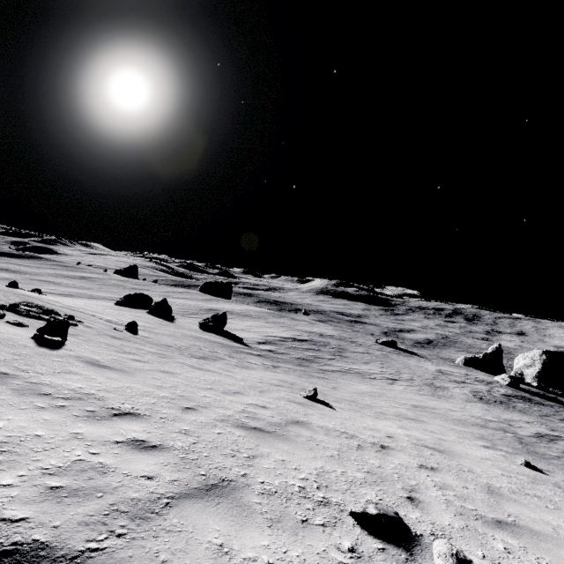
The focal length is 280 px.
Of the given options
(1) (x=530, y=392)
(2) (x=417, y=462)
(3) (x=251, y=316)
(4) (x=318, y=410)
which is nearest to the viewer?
(2) (x=417, y=462)

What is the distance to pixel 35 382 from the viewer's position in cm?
463

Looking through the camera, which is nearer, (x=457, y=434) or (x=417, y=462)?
(x=417, y=462)

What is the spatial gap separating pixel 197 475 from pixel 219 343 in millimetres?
18779

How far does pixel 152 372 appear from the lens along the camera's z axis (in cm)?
774

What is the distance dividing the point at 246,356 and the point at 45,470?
1637cm

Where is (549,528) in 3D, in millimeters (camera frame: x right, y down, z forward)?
(4331, 3988, 4566)

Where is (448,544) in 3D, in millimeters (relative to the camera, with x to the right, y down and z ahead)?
(1757, 2758, 2967)

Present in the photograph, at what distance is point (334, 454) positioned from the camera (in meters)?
5.48

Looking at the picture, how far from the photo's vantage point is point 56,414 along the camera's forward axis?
3711 millimetres

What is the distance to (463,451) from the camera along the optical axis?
871 cm

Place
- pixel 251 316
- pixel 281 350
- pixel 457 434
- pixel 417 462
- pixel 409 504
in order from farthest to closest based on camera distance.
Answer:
pixel 251 316, pixel 281 350, pixel 457 434, pixel 417 462, pixel 409 504

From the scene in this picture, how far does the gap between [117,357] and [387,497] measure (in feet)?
25.3

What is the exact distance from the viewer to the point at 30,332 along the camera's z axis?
25.8ft

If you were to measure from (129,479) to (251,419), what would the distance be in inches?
144

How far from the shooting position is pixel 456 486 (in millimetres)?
5434

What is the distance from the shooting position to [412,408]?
1460 centimetres

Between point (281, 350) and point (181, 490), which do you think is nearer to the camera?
point (181, 490)

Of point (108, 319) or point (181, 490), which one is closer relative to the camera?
point (181, 490)

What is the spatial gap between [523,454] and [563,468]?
1.04m

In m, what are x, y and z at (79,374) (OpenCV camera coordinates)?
(-4.11, 1.87, 5.73)

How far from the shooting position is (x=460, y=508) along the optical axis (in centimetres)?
445

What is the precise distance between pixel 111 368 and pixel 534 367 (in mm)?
49226
